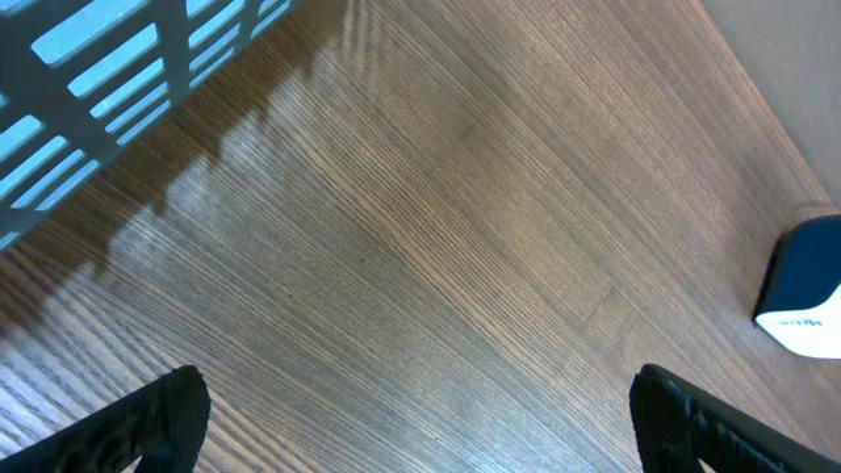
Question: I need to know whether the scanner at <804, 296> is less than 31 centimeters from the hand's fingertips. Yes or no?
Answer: no

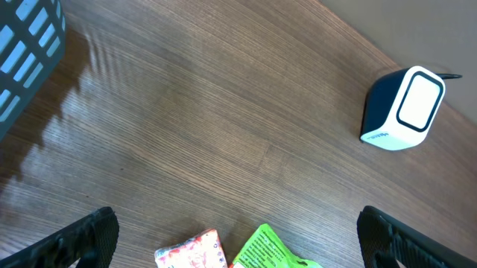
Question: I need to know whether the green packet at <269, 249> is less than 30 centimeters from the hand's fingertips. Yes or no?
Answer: yes

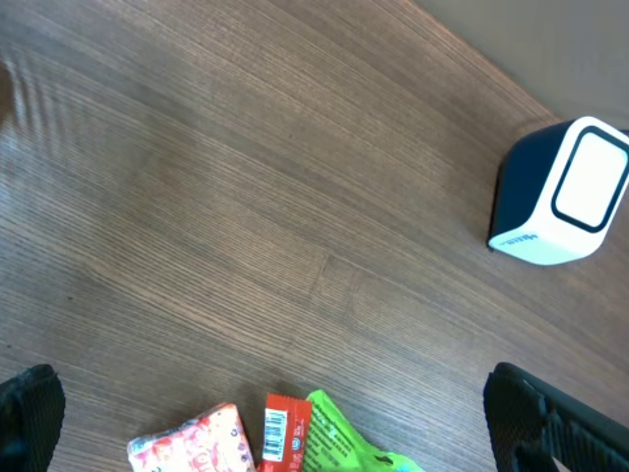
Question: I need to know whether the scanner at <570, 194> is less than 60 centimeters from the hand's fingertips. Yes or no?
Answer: yes

